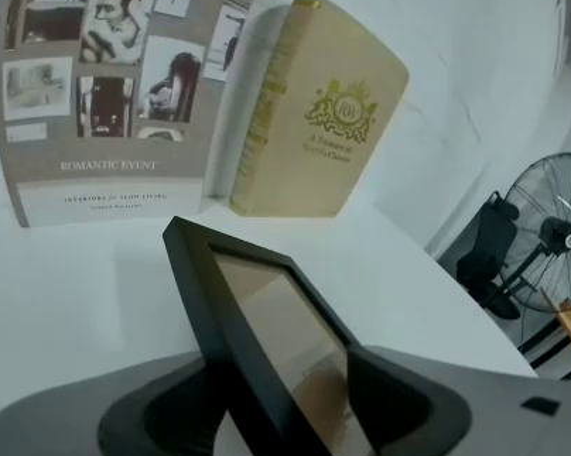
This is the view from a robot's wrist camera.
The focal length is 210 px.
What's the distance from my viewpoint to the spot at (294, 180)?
237 mm

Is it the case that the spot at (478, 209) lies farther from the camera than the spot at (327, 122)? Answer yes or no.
Yes

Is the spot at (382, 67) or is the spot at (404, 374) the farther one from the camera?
The spot at (382, 67)

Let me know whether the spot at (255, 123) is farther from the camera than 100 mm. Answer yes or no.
Yes

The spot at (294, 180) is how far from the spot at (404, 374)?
208 mm

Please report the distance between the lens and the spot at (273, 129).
186 mm

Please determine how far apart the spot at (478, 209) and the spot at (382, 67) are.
1880 mm

